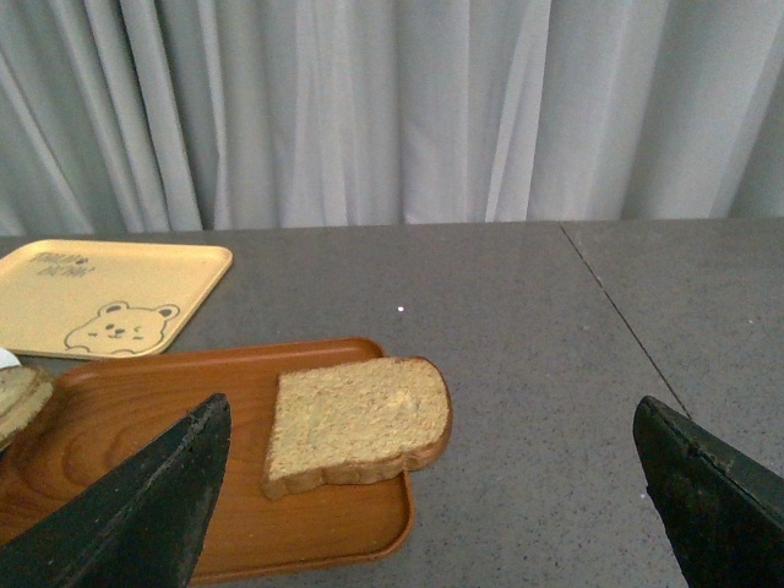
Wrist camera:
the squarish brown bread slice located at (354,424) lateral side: left
